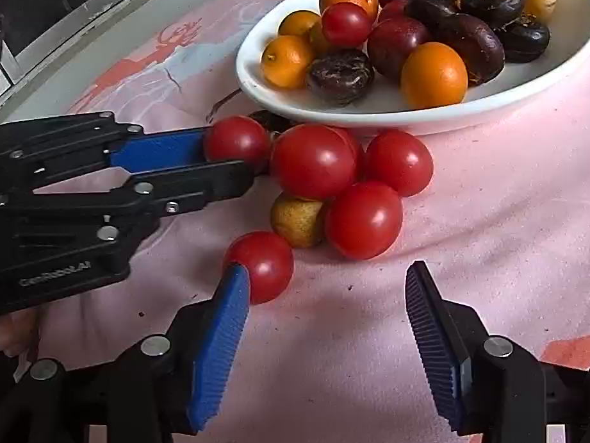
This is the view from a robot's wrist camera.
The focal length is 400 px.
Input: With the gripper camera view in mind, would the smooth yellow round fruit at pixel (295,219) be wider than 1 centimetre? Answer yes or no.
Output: yes
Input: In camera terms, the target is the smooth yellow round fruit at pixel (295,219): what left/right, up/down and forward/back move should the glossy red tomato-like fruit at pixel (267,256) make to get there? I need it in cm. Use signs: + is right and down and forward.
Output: +1.0, -1.3, +1.0
